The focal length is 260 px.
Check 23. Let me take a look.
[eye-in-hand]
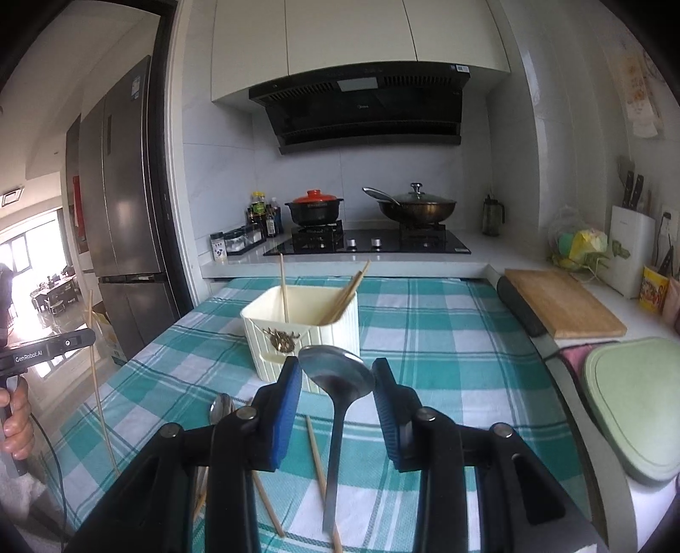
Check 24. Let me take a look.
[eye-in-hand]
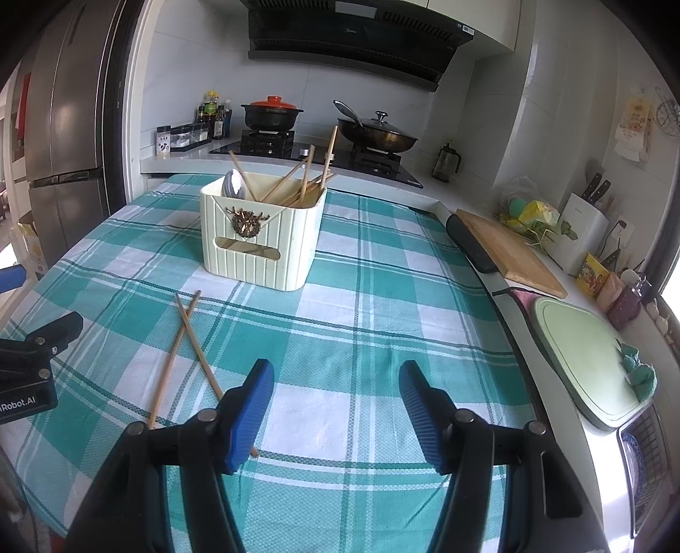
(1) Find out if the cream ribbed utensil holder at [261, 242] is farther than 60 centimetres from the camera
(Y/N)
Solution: N
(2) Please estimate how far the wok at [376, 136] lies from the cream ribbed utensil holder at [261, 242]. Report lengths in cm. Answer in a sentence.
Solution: Measured in 3D, the distance from the wok at [376, 136] to the cream ribbed utensil holder at [261, 242] is 71.5 centimetres.
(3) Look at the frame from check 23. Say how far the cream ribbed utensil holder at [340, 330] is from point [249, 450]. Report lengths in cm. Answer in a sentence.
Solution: Measured in 3D, the distance from the cream ribbed utensil holder at [340, 330] to point [249, 450] is 28.6 centimetres.
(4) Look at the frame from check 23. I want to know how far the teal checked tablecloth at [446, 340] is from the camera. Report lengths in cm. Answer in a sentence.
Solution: The teal checked tablecloth at [446, 340] is at a depth of 46.8 centimetres.
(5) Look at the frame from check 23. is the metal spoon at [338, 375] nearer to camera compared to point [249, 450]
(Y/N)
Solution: N
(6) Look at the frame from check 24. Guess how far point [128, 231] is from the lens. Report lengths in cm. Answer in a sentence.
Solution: The camera is separated from point [128, 231] by 40.1 centimetres.
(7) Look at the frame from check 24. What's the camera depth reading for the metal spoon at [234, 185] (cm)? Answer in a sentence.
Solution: The metal spoon at [234, 185] has a depth from the camera of 36.1 centimetres.
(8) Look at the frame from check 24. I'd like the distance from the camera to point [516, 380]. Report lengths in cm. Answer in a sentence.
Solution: The depth of point [516, 380] is 30.6 centimetres.
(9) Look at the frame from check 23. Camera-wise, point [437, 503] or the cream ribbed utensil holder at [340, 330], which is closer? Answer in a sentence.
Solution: Of point [437, 503] and the cream ribbed utensil holder at [340, 330], the camera is closer to point [437, 503].
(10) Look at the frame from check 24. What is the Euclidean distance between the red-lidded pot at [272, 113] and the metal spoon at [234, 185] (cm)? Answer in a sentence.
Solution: The vector from the red-lidded pot at [272, 113] to the metal spoon at [234, 185] has a length of 64.7 centimetres.
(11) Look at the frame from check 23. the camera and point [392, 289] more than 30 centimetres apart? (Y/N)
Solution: Y
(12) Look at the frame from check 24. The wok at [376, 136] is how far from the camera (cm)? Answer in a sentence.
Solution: Relative to the camera, the wok at [376, 136] sits at a depth of 78.5 centimetres.
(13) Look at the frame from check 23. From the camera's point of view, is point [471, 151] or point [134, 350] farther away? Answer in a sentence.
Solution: Between point [134, 350] and point [471, 151], the one lying at greater depth is point [134, 350].
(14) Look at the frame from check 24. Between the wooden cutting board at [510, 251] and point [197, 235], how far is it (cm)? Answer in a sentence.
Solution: The Euclidean distance from point [197, 235] to the wooden cutting board at [510, 251] measures 65.3 centimetres.
